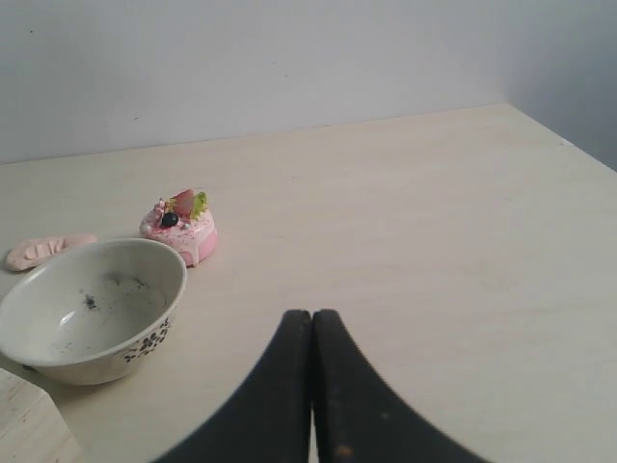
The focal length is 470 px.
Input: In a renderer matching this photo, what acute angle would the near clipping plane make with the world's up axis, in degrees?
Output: 35
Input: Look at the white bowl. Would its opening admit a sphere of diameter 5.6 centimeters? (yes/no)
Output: yes
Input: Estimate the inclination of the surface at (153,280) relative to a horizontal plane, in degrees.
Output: 66
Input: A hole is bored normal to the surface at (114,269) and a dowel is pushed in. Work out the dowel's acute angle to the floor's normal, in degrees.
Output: 73
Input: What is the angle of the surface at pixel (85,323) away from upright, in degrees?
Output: 73
